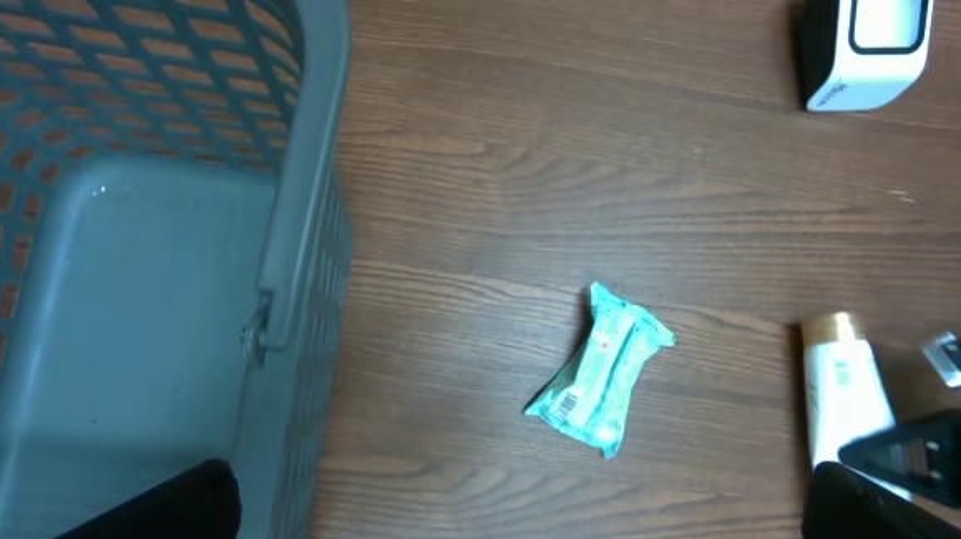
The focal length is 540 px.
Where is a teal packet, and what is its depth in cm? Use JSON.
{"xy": [583, 400], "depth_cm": 44.3}
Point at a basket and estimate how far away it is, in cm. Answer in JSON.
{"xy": [166, 221], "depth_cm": 44.9}
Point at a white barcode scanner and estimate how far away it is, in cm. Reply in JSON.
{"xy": [867, 35], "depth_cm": 46.7}
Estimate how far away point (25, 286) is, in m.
0.417
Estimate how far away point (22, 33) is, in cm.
27.9
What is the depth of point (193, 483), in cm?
8.2
